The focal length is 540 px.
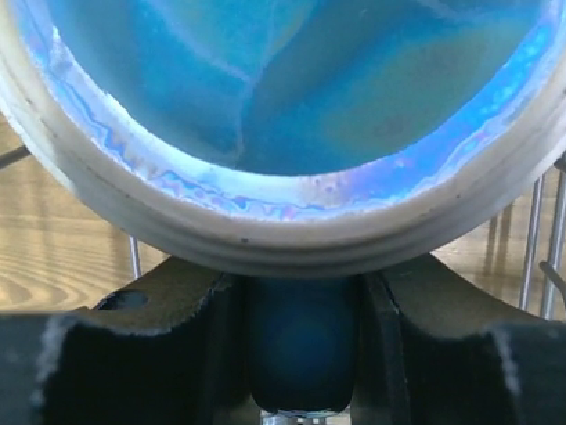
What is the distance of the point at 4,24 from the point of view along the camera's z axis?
69 mm

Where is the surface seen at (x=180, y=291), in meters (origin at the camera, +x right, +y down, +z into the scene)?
(-0.014, 0.011, 0.077)

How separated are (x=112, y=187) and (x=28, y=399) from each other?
4.5 cm

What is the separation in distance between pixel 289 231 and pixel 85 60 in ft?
0.120

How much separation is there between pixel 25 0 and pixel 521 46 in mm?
64

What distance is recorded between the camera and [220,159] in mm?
76

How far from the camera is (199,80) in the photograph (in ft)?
0.246

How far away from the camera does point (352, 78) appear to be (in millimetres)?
73

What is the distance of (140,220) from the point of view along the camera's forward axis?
7.5 centimetres

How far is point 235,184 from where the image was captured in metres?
0.075

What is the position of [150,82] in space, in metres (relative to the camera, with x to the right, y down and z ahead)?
(-0.018, -0.018, 0.075)

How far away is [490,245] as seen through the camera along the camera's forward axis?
9.80 inches

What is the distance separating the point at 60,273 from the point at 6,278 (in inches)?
1.12

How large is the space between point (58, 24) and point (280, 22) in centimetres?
2.9

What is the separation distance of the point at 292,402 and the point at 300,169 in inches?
1.59

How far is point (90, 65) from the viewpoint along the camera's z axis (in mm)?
74

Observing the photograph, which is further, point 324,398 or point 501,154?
point 324,398

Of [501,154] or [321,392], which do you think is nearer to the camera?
[501,154]

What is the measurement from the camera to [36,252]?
0.890 feet

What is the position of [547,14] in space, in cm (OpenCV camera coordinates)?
(3.4, -2.5, 6.7)
